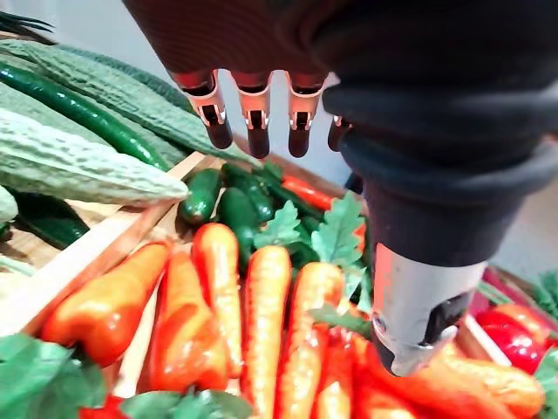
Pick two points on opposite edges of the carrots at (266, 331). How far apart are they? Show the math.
True size ~ 3.1 cm
Endpoints: (244, 329), (281, 333)
Size in pixels = sqrt((281 - 244)**2 + (333 - 329)**2) = 37 px
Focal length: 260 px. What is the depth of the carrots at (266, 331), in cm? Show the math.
Distance = focal length * true size / size in pixels = 260 * 3.1 / 37 = 21.8 cm
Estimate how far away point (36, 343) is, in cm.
11.1
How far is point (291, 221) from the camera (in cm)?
29.9
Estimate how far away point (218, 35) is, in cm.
7.4
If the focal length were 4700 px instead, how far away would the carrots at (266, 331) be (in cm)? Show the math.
Distance = focal length * true size / size in pixels = 4700 * 3.1 / 37 = 393.8 cm
